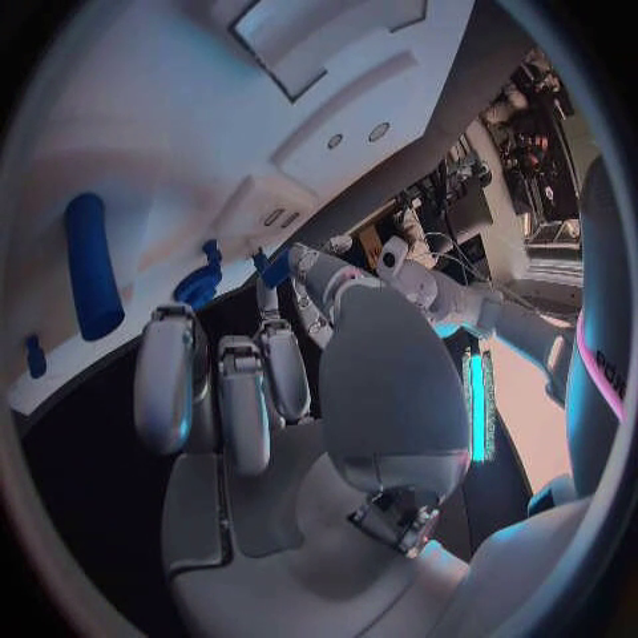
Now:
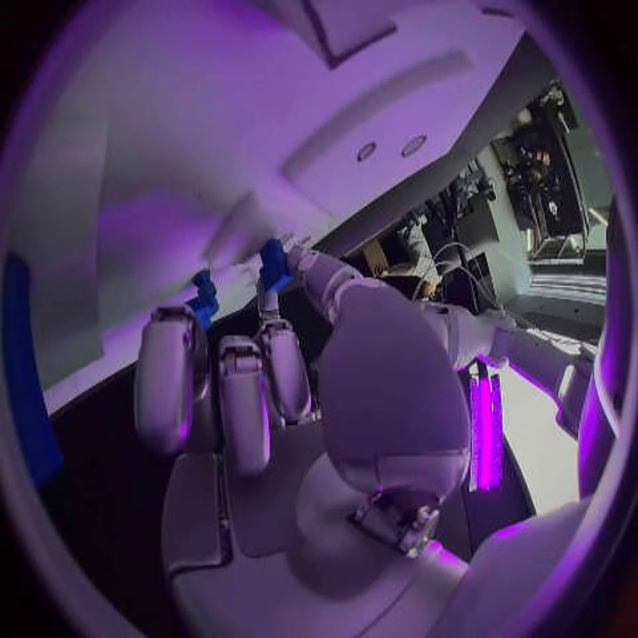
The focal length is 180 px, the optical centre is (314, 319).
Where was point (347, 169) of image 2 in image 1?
[322, 156]
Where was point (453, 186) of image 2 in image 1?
[442, 169]
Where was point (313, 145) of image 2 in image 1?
[292, 141]
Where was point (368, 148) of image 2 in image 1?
[336, 138]
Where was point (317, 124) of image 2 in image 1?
[294, 126]
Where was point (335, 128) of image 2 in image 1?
[308, 127]
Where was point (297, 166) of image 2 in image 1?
[282, 157]
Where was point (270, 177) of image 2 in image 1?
[263, 165]
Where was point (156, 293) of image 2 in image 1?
[174, 258]
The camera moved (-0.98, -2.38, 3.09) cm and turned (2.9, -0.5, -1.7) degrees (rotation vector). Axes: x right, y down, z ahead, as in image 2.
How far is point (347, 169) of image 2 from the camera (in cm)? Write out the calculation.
Same point in image 1: (322, 156)
Lens distortion: too large to triangulate
Depth by eye ≈ 9.4 cm
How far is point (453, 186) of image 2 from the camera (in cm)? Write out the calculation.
Same point in image 1: (442, 169)
Lens distortion: too large to triangulate
Depth by eye ≈ 43.6 cm
